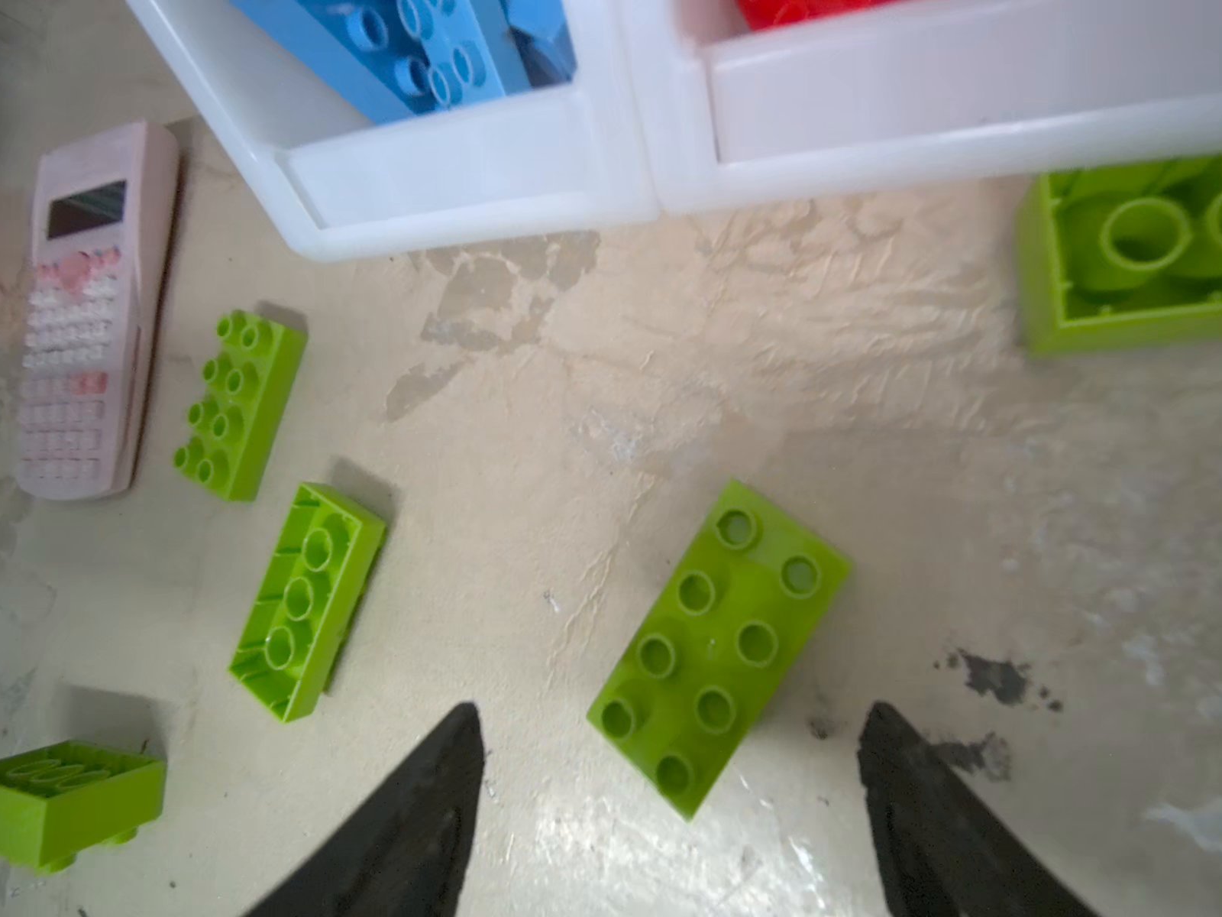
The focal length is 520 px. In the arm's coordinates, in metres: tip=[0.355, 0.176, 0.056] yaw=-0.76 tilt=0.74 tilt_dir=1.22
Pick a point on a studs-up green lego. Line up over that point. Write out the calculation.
Studs-up green lego: pixel (718, 646)
Spot straight below the gripper: (697, 718)
Offset right in the picture ≈ 0.005 m
Offset up in the picture ≈ 0.014 m
Picture right, in the arm's axes = (cos(yaw), sin(yaw)) = (cos(-0.76), sin(-0.76)) = (0.725, -0.689)
Picture up, in the arm's axes = (-sin(yaw), cos(yaw)) = (0.689, 0.725)
Move = offset right · picture right + offset up · picture up = 0.005 · (0.725, -0.689) + 0.014 · (0.689, 0.725) = (0.013, 0.007) m
New position = tip + move = (0.355, 0.176) + (0.013, 0.007) = (0.368, 0.183) m
Distance to move = √(0.013² + 0.007²) = 0.015 m
Lined up before the move (within 0.02 m)? 0.015 < 0.02, so yes
